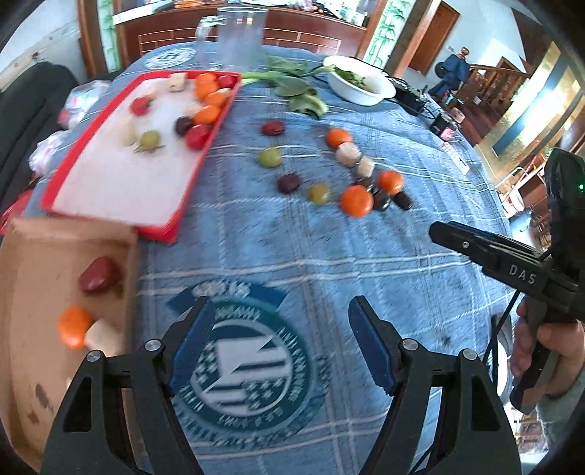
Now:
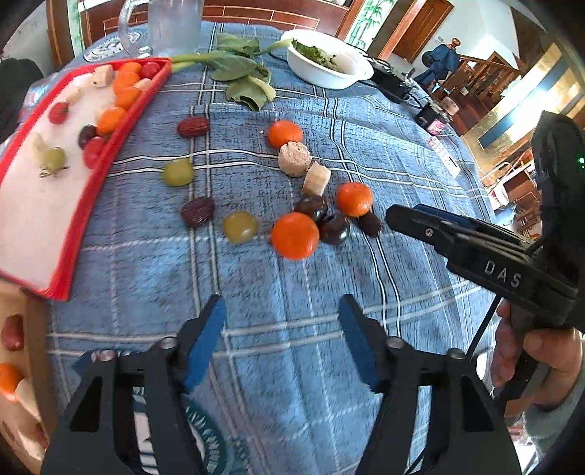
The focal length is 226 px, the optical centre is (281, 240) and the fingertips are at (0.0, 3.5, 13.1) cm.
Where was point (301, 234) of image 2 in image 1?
[362, 198]
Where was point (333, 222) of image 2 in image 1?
[378, 196]
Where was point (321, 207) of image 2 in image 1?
[371, 185]
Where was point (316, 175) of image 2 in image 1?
[366, 164]
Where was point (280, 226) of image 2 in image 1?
[348, 193]
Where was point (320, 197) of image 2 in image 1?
[369, 178]
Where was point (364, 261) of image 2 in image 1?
[401, 225]
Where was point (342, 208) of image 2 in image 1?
[383, 187]
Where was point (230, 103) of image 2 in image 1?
[298, 113]
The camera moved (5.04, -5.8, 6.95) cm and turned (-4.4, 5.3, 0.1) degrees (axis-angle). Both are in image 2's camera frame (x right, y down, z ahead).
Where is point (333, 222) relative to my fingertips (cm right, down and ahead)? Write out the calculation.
Match in image 1: (378, 196)
Lens distortion: too large to triangulate
Depth ~ 17.7 cm
Right of the camera = (x - centre x) * depth / focal length = (333 - 281) * 17.7 / 226 = 4.1 cm
Down from the camera = (y - centre y) * depth / focal length = (222 - 240) * 17.7 / 226 = -1.4 cm
From the fingertips = (right, down, depth) - fingertips = (4.1, -1.4, 17.7) - (0.0, 3.5, 13.1) = (4.1, -4.9, 4.6) cm
Would closing now pinch that exact spot? no
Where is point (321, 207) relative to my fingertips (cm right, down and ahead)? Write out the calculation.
Match in image 1: (371, 185)
Lens distortion: too large to triangulate
Depth ~ 17.7 cm
Right of the camera = (x - centre x) * depth / focal length = (321 - 281) * 17.7 / 226 = 3.1 cm
Down from the camera = (y - centre y) * depth / focal length = (207 - 240) * 17.7 / 226 = -2.6 cm
From the fingertips = (right, down, depth) - fingertips = (3.1, -2.6, 17.7) - (0.0, 3.5, 13.1) = (3.1, -6.1, 4.6) cm
Would closing now pinch that exact spot? no
